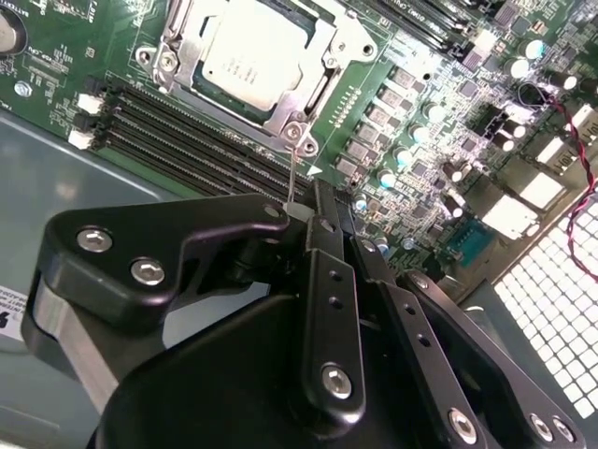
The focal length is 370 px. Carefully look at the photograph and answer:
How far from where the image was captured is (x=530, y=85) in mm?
177

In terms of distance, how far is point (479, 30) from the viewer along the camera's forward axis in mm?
156

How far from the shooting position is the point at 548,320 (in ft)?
0.52

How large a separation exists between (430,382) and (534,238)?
144mm

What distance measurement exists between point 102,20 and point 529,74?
0.682 ft

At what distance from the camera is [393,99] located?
0.18 metres

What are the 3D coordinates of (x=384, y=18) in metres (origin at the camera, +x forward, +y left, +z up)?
(0.170, -0.040, 0.095)

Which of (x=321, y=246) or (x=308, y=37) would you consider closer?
(x=321, y=246)

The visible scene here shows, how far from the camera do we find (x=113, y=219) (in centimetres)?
7.9

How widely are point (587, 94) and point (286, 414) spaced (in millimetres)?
204

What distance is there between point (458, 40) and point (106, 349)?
17.9cm

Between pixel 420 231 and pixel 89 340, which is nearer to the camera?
pixel 89 340

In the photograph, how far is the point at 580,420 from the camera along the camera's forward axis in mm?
130

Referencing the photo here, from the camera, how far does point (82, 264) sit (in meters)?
0.07

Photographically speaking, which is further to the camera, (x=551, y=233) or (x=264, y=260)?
(x=551, y=233)

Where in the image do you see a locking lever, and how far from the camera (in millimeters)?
(291, 178), 206 millimeters

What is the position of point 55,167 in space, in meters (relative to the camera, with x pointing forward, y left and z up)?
(0.187, 0.124, 0.028)

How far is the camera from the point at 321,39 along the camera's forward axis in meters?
0.17

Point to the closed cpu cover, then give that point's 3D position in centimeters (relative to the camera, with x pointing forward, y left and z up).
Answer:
(317,89), at (18.1, -0.9, 6.5)
